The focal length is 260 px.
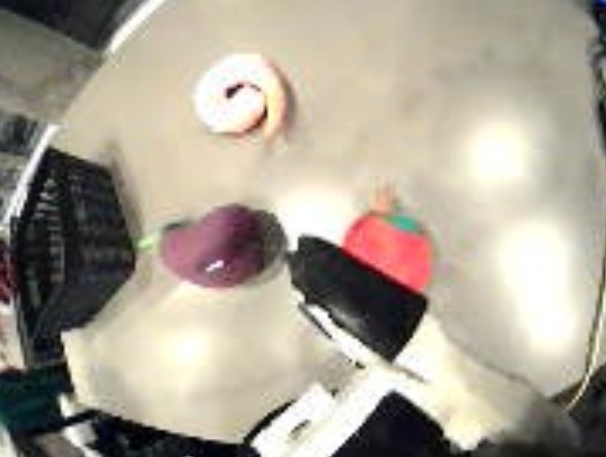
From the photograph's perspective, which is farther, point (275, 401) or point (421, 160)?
point (275, 401)

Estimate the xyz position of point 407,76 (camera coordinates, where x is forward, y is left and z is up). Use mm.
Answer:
(256, -124, 169)

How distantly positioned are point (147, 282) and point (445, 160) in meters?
0.45

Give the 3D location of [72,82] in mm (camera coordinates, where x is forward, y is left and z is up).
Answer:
(979, 1325, 885)

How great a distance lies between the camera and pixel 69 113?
57.8cm

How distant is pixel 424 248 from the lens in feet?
0.64

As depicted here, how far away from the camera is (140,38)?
0.45 metres

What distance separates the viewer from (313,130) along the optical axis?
0.950ft

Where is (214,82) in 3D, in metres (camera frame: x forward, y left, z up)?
(0.302, 0.114, 0.200)

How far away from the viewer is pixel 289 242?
11.46 inches

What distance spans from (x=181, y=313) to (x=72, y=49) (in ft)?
5.98

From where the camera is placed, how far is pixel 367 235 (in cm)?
20.8

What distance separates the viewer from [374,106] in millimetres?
268

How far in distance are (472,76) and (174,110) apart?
0.44 meters

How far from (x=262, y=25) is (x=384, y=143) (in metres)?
0.28

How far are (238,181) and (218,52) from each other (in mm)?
239

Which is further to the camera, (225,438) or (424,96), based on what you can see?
(225,438)

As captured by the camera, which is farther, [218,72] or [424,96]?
[218,72]

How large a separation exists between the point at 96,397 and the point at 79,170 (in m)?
0.56

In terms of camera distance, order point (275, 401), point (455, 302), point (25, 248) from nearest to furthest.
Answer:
point (455, 302)
point (275, 401)
point (25, 248)

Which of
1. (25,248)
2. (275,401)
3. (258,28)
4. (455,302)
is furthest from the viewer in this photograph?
(25,248)

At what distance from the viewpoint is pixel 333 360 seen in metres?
0.26

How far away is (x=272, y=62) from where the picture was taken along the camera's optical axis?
1.036 ft
